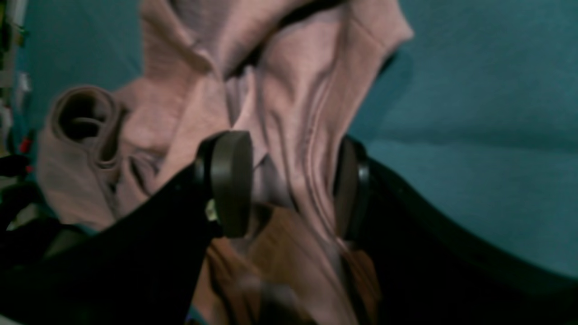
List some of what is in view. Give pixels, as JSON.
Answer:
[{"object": "shirt", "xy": [289, 112]}]

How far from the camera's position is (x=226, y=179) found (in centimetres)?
8.3
